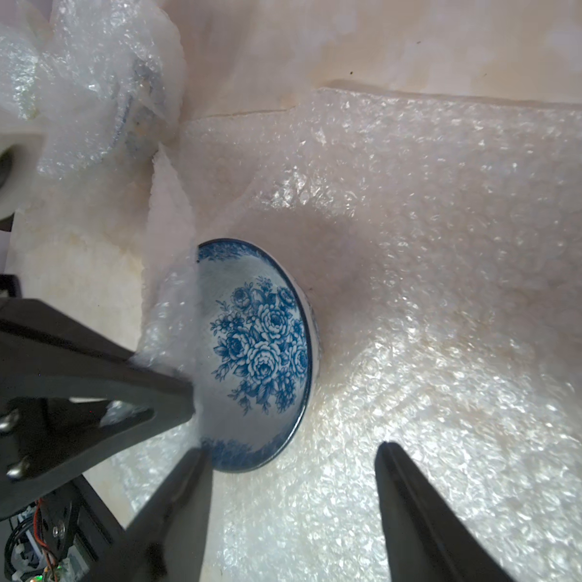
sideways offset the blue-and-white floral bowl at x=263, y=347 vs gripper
Left by 0.8 inches.
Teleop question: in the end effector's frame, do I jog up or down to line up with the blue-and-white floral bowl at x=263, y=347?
Down.
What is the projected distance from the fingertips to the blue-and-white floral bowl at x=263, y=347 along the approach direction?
3.8 inches.
